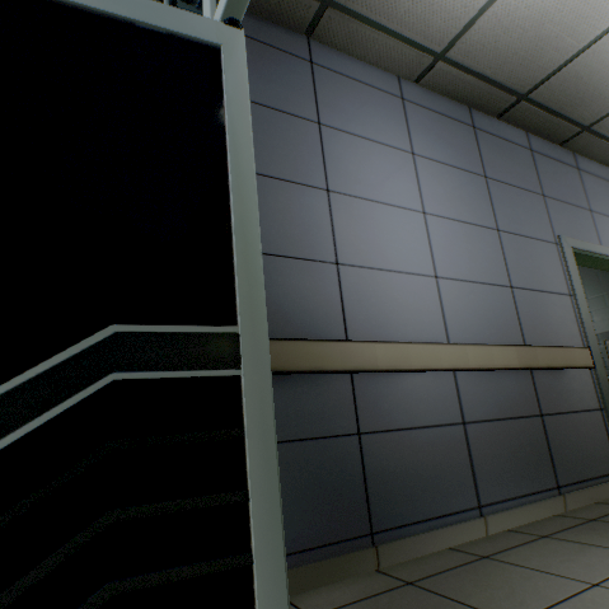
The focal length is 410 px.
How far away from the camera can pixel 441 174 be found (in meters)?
3.22

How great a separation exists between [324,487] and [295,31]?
9.46 feet

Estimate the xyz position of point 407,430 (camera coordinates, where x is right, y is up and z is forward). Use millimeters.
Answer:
(585, -726, 2296)

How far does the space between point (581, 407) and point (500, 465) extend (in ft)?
3.74

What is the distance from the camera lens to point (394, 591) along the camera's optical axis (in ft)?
5.37

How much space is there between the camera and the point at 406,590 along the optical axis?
5.39 ft

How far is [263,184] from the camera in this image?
7.66 ft

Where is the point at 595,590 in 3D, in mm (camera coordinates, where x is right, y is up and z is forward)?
(1105, -1091, 1508)

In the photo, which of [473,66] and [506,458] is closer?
[506,458]

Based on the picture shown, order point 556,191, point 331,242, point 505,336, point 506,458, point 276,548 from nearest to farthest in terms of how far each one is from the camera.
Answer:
point 276,548 → point 331,242 → point 506,458 → point 505,336 → point 556,191

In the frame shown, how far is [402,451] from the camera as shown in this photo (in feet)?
7.32

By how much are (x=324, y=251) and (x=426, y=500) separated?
1.52 metres

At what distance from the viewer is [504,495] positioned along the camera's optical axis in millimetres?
2510

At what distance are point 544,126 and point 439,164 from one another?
164 centimetres

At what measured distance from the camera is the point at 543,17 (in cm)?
300

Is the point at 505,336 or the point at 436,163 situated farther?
the point at 436,163

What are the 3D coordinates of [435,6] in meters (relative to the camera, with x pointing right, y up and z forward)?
(0.85, 1.93, 2.83)

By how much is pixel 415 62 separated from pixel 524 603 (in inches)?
134

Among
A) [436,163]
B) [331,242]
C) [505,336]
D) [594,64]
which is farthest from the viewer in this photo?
[594,64]

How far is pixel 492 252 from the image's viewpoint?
3.24 metres

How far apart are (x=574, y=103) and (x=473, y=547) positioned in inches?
151

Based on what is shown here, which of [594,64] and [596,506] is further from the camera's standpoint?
[594,64]

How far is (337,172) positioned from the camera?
2.66m
